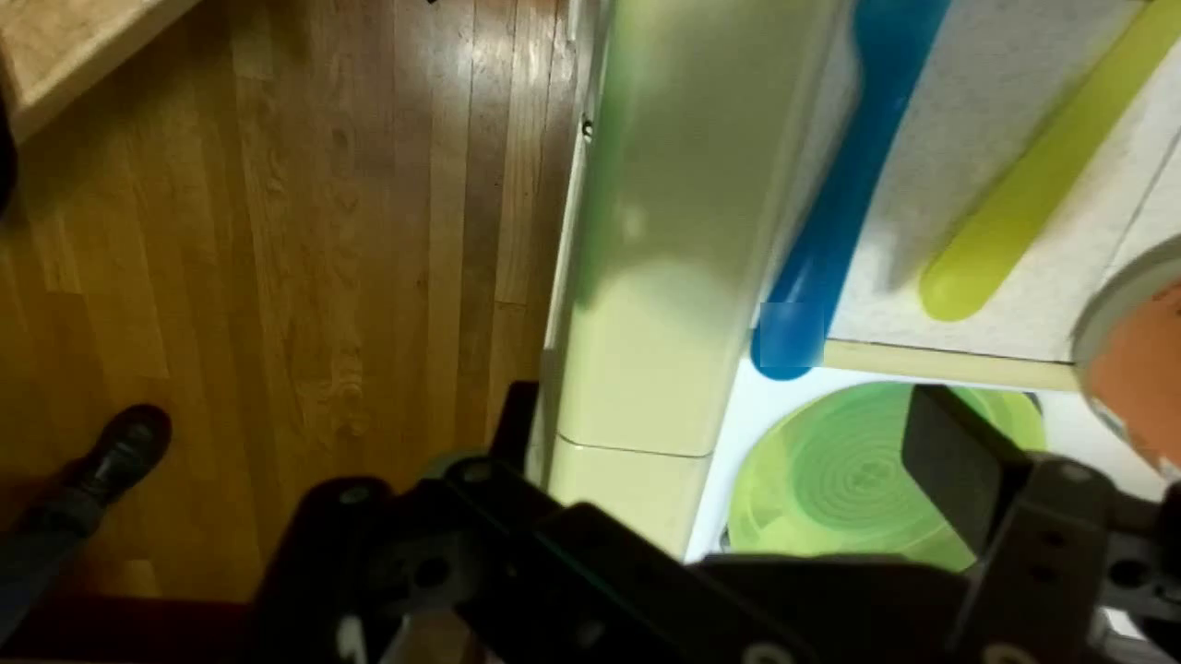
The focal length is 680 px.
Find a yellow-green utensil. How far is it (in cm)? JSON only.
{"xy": [1033, 205], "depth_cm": 19.8}
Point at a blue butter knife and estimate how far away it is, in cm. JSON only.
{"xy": [848, 185], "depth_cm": 19.2}
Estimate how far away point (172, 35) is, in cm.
97.0
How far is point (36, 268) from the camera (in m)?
1.139
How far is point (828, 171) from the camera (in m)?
0.193
